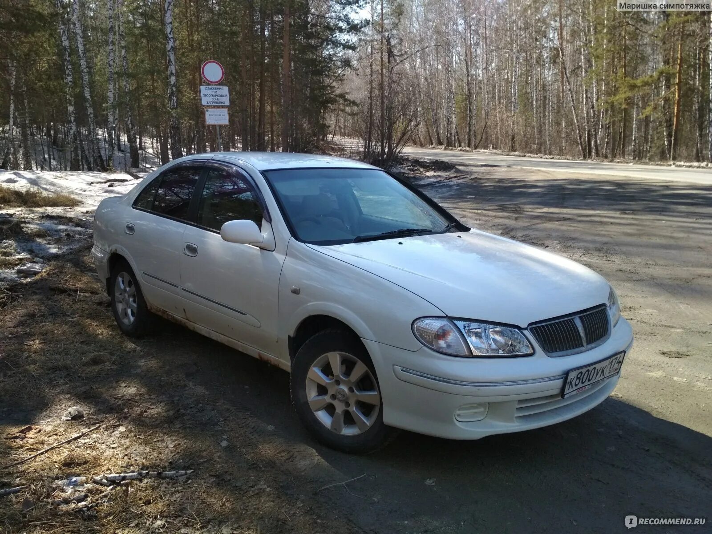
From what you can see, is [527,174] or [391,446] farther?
[527,174]

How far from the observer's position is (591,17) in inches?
1421

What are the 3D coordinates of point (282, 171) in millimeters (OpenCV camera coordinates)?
(-519, -676, 4250)

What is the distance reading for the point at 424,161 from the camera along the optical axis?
2548cm

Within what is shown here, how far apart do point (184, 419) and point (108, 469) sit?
2.13 feet

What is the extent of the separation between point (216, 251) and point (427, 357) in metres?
1.87

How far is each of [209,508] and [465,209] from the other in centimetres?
1076

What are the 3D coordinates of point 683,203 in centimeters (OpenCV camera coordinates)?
(674, -130, 1233)

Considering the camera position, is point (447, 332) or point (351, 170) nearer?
point (447, 332)

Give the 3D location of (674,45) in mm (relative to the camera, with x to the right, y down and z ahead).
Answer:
(15492, -10757, 29141)

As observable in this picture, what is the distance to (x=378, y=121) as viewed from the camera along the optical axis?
19.5 meters

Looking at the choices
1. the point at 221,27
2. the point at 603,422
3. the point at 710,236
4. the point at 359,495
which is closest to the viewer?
the point at 359,495

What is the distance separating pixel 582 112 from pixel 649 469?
47.1 m

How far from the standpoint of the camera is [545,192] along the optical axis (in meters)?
15.1

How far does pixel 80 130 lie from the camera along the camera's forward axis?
37.7 m

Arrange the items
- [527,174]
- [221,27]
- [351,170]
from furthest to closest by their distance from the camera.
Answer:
[221,27] → [527,174] → [351,170]

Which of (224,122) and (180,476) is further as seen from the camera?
(224,122)

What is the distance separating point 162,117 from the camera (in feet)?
94.5

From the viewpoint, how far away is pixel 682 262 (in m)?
7.70

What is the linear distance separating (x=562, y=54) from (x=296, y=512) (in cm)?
3904

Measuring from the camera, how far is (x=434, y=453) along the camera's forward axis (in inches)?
130

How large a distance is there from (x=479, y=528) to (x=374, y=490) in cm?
55

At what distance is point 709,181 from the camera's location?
52.9ft
